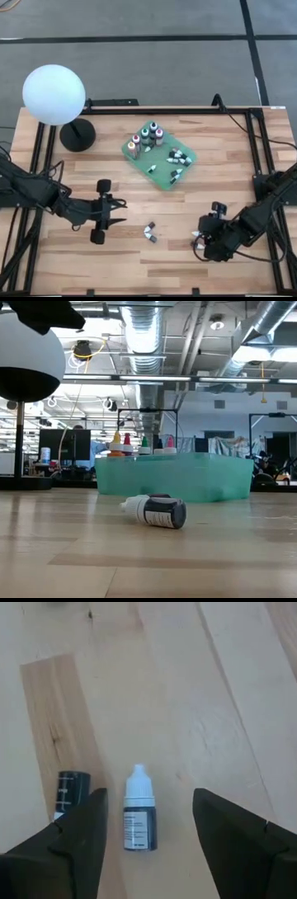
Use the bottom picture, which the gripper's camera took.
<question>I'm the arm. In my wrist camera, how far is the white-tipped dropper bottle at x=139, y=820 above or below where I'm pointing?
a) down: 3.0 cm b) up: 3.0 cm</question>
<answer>a</answer>
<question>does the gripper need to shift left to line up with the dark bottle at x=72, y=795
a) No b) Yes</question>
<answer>b</answer>
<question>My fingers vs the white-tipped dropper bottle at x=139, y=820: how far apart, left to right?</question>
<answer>left: 0.3 cm</answer>
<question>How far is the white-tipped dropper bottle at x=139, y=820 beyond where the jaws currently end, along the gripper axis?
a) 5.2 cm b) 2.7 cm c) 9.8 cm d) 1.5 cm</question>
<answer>b</answer>
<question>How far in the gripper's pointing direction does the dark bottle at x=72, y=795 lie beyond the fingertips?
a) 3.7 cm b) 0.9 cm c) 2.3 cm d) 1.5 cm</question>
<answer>a</answer>
